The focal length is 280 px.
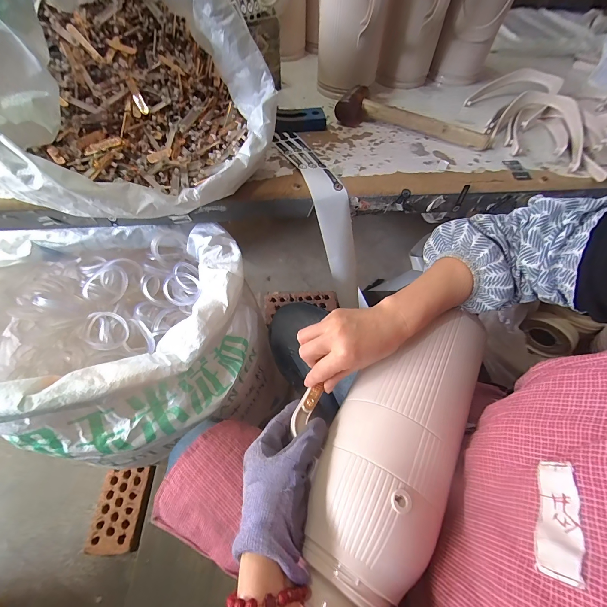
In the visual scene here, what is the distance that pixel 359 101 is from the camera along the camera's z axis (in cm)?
56.2

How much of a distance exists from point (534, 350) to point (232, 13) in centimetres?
105.4

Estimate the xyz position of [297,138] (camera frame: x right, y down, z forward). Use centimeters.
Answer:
(-1.1, -32.2, 55.0)

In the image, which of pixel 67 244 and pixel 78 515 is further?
pixel 78 515

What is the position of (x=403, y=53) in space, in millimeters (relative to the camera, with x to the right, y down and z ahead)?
(220, -551, 621)

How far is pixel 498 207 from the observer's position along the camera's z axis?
52.3 centimetres

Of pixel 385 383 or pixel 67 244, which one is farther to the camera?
pixel 67 244

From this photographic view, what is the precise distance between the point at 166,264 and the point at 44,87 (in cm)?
25.9

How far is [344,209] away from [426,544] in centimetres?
43.3

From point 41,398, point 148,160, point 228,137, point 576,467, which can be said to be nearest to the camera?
point 576,467

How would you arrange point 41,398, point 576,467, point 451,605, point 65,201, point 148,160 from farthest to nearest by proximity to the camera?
point 148,160, point 65,201, point 41,398, point 451,605, point 576,467

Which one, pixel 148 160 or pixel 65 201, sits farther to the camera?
pixel 148 160

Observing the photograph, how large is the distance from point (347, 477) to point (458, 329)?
0.713ft

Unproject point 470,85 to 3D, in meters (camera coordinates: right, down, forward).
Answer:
(0.429, -0.561, 0.726)

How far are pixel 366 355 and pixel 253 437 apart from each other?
21.2cm

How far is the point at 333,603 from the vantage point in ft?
0.725

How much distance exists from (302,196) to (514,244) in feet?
0.974

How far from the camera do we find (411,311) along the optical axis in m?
0.299

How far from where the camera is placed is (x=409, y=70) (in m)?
0.677

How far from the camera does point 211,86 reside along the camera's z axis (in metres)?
0.500

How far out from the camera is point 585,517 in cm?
16.3

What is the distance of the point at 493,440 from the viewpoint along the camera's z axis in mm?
247

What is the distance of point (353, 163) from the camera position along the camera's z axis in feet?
1.656
